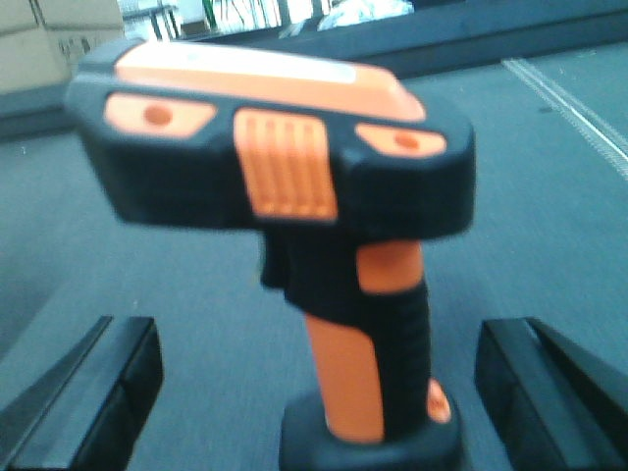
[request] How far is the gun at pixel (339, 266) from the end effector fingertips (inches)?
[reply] Looks like 1 inch.
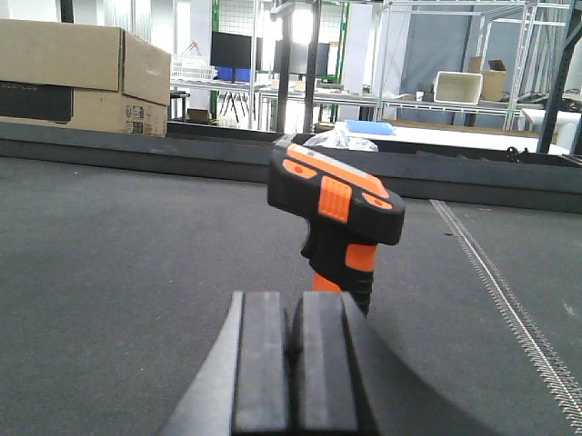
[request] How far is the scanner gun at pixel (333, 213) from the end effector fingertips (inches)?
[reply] Looks like 8 inches.
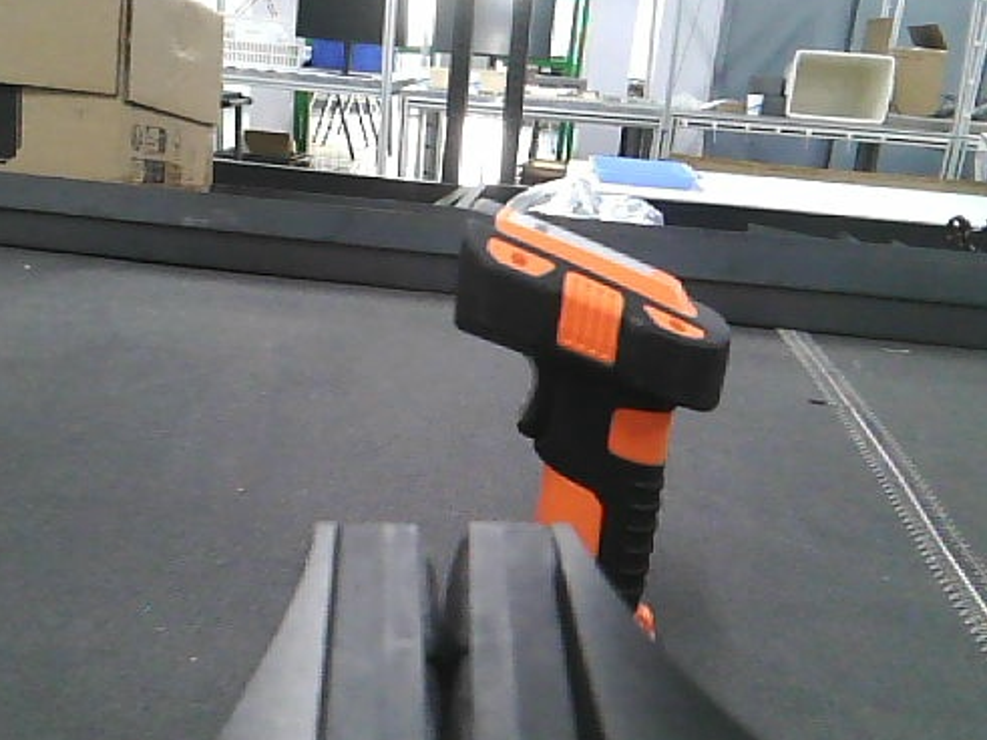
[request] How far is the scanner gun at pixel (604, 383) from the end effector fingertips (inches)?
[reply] Looks like 9 inches.
